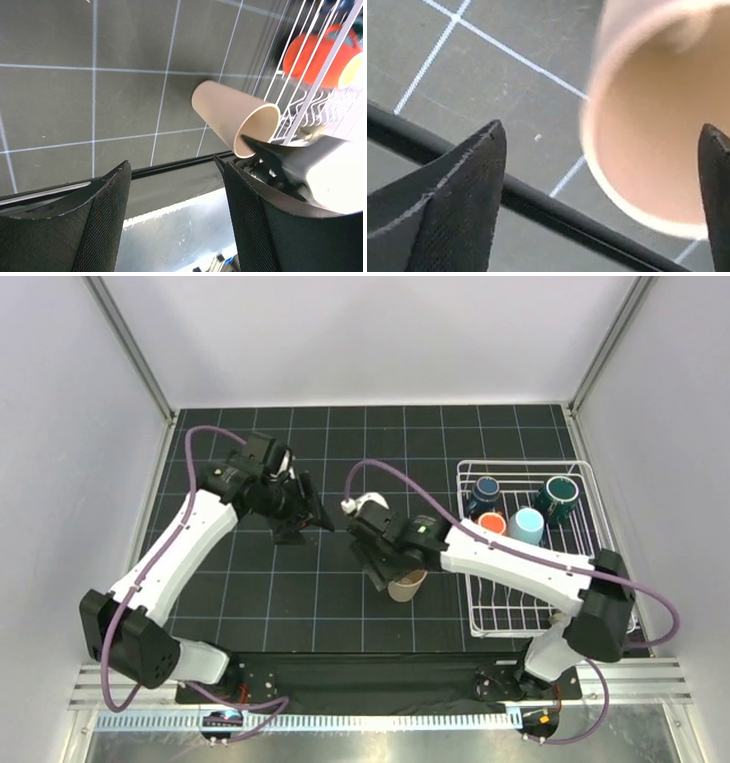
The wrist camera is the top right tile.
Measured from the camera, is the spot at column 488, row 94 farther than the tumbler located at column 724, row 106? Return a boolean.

true

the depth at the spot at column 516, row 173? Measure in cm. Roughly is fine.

~32 centimetres

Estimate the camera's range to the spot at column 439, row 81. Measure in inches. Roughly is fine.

~12 inches

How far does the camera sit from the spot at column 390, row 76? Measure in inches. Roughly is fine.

~12 inches

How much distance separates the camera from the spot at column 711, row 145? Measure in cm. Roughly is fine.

~13 centimetres

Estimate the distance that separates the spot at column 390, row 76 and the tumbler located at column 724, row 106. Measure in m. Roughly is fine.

~0.18 metres

